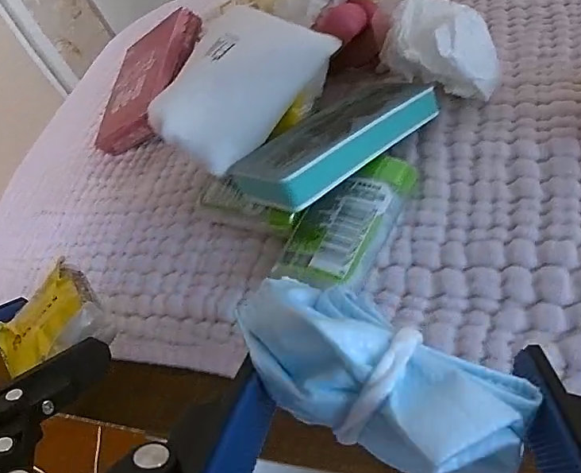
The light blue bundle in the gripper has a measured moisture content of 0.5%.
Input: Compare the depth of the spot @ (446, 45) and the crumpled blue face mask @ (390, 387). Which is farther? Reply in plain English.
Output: Farther: the spot @ (446, 45)
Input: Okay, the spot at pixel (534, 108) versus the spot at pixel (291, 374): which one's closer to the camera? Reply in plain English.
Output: Should be the spot at pixel (291, 374).
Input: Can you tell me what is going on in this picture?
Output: A gripper holds a bundled piece of light blue material over a pale quilted surface with small boxes, packets and crumpled white items on it.
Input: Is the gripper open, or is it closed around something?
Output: Closed around something
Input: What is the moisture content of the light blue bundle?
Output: 0.5%
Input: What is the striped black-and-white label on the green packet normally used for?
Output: Scanning to identify the product
